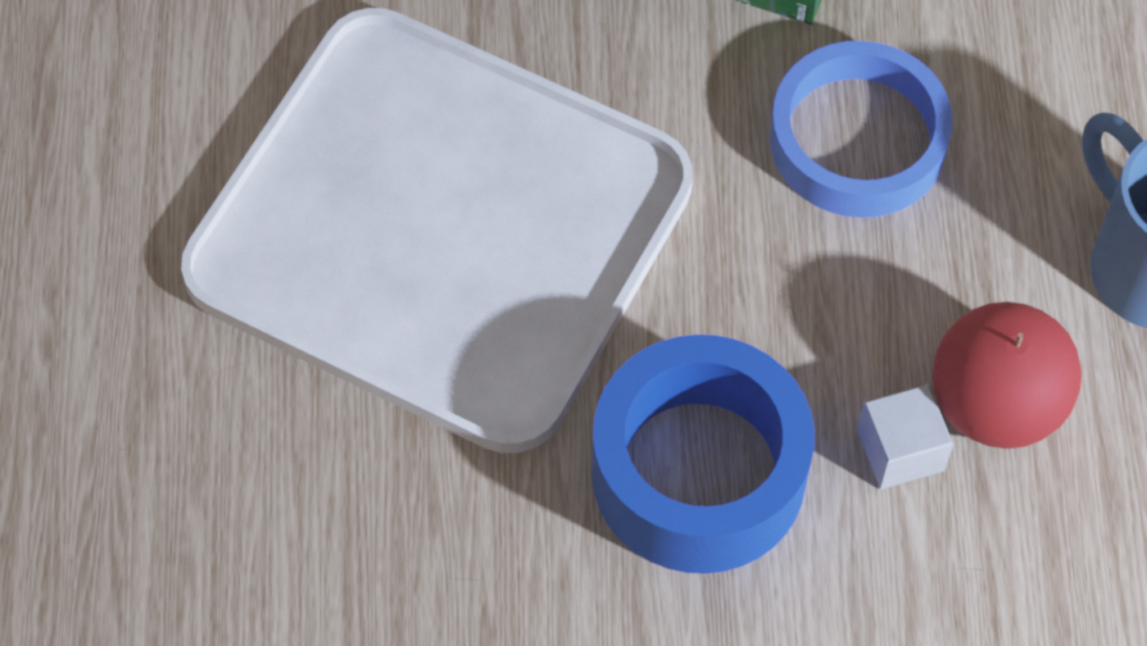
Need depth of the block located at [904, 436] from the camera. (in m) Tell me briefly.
Estimated at 1.32 m.
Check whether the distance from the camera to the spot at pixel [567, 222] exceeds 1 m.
Yes
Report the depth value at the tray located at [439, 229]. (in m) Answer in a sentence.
The tray located at [439, 229] sits about 1.40 m away.
